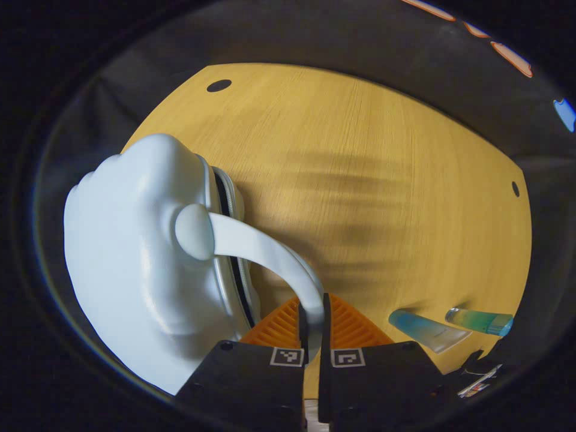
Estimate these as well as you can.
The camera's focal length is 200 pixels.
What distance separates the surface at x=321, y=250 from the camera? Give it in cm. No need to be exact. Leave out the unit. 22
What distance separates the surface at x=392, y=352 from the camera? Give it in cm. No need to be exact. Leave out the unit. 5
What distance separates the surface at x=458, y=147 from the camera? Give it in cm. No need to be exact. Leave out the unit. 24
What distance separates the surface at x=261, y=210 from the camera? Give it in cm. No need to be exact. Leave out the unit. 23
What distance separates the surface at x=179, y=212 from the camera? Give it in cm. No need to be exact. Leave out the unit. 12
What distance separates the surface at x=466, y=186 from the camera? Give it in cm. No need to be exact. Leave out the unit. 22
